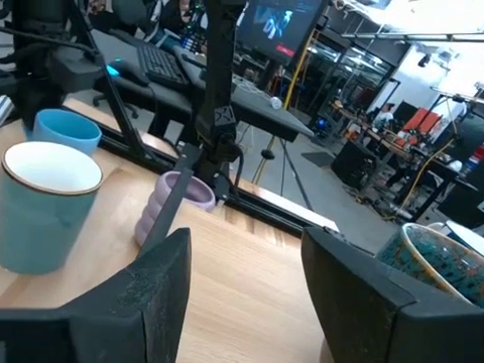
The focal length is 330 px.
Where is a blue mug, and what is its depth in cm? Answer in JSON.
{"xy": [50, 180], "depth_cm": 30.4}
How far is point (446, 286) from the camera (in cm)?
13.4
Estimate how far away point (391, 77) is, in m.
5.154
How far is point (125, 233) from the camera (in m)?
0.470
